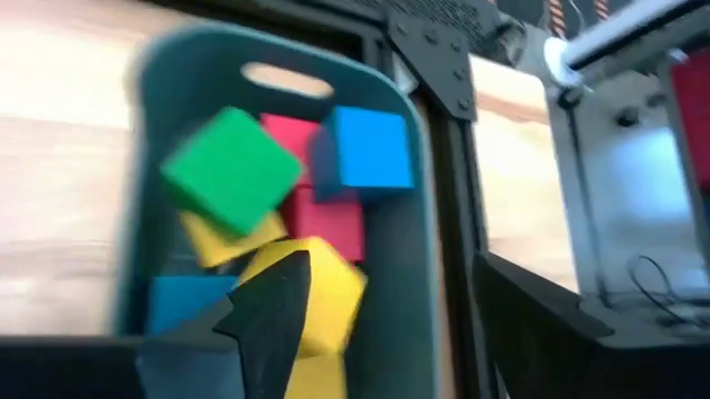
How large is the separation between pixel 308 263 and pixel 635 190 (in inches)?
95.90

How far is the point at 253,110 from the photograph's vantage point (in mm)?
158

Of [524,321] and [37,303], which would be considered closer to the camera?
[524,321]

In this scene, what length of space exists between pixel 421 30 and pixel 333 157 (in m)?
0.130

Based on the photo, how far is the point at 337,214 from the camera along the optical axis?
0.150 metres

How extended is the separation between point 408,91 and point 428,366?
146mm

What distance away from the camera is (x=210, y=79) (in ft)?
0.430

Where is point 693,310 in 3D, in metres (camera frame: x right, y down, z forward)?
(1.484, 0.487, 1.574)

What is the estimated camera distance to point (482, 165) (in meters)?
0.248

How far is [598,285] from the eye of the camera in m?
1.657

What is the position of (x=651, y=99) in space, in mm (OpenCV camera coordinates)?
(1645, -568, 1990)

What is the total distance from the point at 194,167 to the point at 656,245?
7.806 feet

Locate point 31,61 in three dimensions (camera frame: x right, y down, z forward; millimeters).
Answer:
(-128, -55, 140)

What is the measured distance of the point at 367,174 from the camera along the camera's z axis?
0.127 metres

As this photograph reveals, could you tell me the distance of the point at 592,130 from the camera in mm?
1924

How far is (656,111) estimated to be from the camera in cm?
200.1

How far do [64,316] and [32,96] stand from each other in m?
0.085

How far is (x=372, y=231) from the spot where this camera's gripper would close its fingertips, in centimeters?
4.9

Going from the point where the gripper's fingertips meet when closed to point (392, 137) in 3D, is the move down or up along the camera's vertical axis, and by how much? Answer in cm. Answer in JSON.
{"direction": "up", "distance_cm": 4.2}

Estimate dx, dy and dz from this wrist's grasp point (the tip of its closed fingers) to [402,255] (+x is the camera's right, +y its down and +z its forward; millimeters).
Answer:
(7, 3, 35)

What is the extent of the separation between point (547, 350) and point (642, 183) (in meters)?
2.474

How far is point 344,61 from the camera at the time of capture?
0.136m

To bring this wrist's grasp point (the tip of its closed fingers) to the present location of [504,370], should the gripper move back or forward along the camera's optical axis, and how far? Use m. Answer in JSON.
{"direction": "back", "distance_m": 0.023}

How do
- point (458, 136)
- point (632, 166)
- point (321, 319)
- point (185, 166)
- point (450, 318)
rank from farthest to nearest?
point (632, 166) > point (458, 136) > point (450, 318) > point (321, 319) > point (185, 166)

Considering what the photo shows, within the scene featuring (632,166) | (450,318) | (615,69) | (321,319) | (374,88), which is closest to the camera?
(321,319)

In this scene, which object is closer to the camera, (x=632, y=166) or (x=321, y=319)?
(x=321, y=319)
